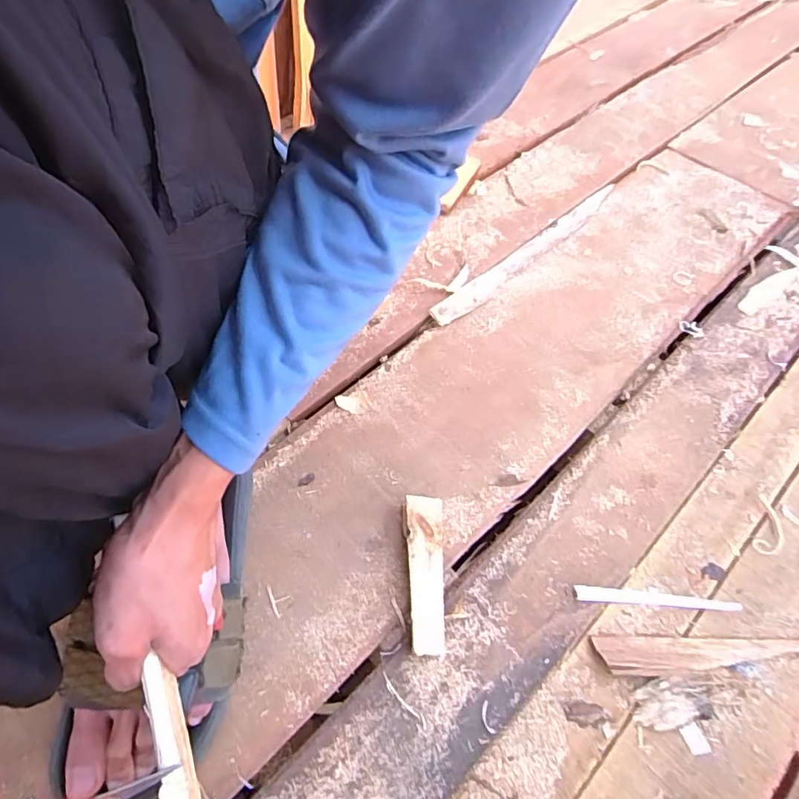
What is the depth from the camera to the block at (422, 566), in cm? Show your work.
Edge pixels: (423, 496), (426, 656)
Physical span across the view ≈ 12.5 cm
Span in the image = √((426 - 423)² + (656 - 496)²) = 160 px
Focal length ≈ 530 px
Distance = focal length · physical span / span in the image = 530 · 12.5 / 160 = 41.4 cm
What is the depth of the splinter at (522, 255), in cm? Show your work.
Edge pixels: (430, 315), (615, 186)
Physical span across the view ≈ 26.7 cm
Span in the image = √((615 - 430)² + (315 - 186)²) = 226 px
Distance = focal length · physical span / span in the image = 530 · 26.7 / 226 = 62.6 cm
